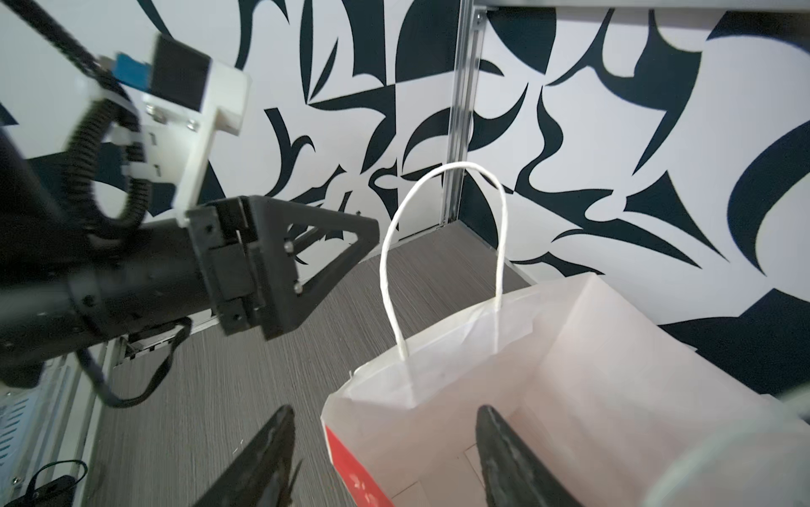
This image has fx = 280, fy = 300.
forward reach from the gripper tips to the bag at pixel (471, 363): 3.7 inches
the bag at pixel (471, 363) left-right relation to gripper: right
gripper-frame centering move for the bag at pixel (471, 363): right 2.6 inches, then down 3.0 inches
